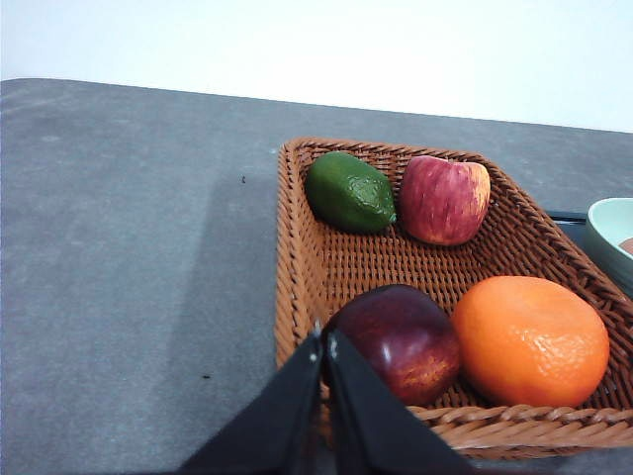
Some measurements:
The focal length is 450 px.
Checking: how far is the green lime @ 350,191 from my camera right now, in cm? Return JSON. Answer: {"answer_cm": 34.8}
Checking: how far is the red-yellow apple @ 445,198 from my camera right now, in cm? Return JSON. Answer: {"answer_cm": 33.5}
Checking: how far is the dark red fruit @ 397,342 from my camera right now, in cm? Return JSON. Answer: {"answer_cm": 19.9}
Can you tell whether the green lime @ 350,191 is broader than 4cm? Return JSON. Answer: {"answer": true}
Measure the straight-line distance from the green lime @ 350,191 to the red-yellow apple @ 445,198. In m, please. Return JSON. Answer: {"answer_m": 0.072}
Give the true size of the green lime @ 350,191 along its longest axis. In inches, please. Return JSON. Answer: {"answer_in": 3.2}
